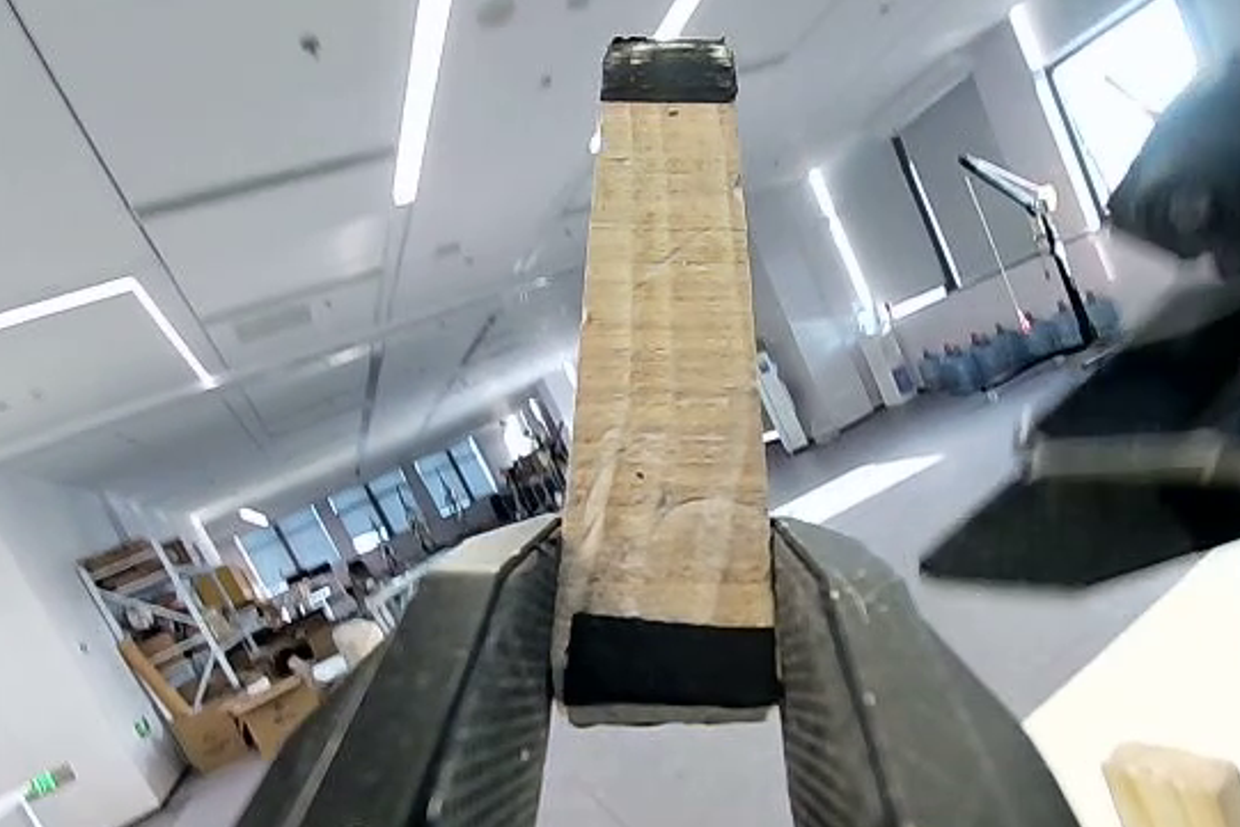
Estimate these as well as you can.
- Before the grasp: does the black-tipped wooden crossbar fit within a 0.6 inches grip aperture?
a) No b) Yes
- a) No
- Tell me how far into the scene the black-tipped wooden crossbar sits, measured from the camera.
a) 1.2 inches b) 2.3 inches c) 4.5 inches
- c) 4.5 inches
